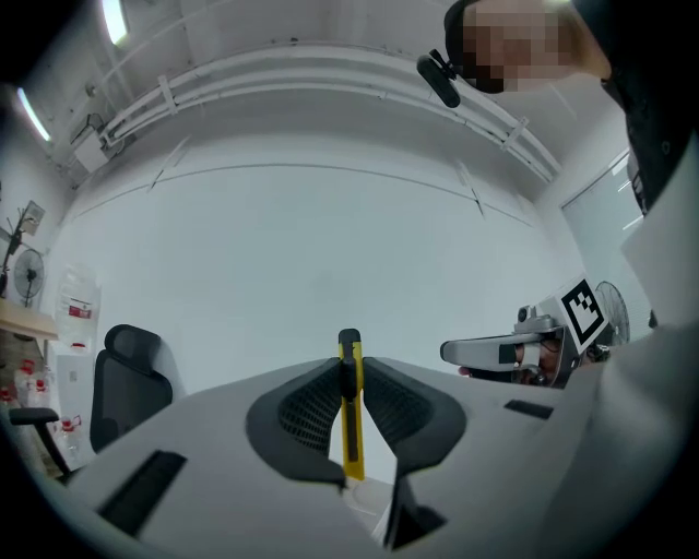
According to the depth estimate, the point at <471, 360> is 14 centimetres from the camera.
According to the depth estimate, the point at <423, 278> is 71 centimetres from the camera.
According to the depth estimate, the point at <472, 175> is 115 centimetres from the camera.
